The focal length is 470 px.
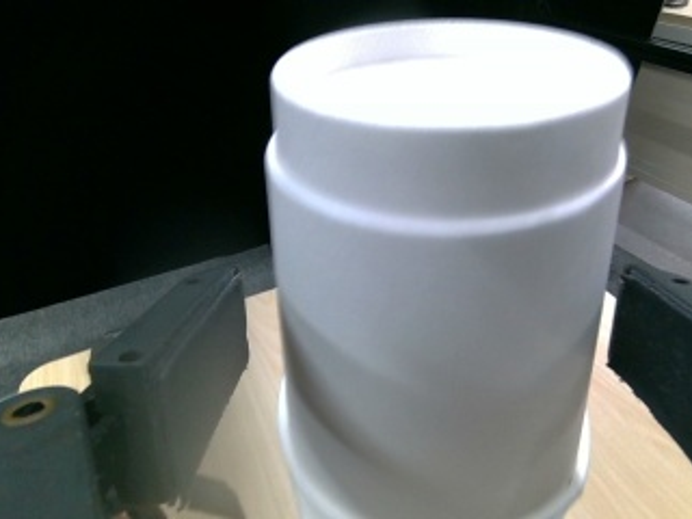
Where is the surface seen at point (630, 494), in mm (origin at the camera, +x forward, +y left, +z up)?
(338, -216, -179)

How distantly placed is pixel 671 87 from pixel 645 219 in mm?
533

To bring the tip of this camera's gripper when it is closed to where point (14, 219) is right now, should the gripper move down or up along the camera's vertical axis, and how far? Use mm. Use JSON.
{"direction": "up", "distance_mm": 95}

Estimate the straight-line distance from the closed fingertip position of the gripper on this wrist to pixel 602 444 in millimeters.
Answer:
355

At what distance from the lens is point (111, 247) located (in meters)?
1.186

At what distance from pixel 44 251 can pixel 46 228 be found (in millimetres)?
70

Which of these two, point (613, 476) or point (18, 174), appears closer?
point (613, 476)

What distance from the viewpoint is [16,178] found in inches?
40.91

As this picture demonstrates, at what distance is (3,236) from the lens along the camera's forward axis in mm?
1113

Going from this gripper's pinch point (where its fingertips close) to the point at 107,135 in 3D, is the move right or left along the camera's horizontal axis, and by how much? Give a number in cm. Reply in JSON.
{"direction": "left", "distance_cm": 51.4}

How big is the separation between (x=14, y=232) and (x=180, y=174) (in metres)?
0.389

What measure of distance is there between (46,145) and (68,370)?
2.298 ft

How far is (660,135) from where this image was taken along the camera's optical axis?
134.5cm

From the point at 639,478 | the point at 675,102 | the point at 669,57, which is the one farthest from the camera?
the point at 675,102

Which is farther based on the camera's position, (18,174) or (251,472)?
(18,174)

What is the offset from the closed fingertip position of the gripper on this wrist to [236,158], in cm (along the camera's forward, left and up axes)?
(99.8, 26.8, 23.9)

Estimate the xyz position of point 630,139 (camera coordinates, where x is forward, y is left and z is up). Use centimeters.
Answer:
(143.3, -91.5, 38.8)

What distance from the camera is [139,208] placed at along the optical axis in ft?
3.720

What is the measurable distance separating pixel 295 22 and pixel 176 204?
1.623 ft

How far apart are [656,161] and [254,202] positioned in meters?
1.215

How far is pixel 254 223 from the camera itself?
1215mm

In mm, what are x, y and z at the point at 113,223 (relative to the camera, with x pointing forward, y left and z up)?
(1145, 540, 84)

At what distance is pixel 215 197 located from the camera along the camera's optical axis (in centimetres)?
115.2

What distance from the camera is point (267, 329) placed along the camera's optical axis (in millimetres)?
513

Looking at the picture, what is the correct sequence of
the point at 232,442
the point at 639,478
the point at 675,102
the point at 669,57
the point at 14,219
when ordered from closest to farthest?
1. the point at 639,478
2. the point at 232,442
3. the point at 669,57
4. the point at 14,219
5. the point at 675,102

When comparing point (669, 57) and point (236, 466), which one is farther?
point (669, 57)

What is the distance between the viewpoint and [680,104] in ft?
4.163
